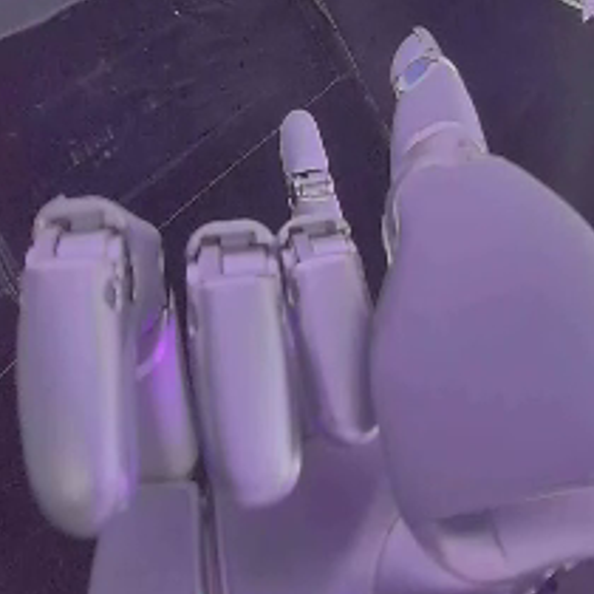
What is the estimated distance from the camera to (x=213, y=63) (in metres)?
0.755

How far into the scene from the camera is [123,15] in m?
0.668

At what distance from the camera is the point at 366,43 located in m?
0.871

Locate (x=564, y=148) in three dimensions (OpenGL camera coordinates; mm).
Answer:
(659, 282, -752)

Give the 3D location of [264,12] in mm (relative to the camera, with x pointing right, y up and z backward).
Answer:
(-104, 528, -810)

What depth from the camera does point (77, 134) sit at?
2.107 feet

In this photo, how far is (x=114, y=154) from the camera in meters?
0.671

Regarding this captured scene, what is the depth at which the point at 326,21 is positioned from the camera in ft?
2.893

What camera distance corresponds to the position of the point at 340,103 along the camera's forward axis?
898mm

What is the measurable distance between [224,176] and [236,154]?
0.048m

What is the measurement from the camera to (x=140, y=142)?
2.268 ft

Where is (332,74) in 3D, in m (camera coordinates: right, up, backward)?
(0.074, 0.445, -0.892)

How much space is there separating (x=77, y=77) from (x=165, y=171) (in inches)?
8.91

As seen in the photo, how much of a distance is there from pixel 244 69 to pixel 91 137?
0.344 metres

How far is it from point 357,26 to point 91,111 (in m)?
0.644

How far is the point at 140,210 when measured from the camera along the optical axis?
2.259 feet

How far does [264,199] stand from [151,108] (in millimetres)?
273
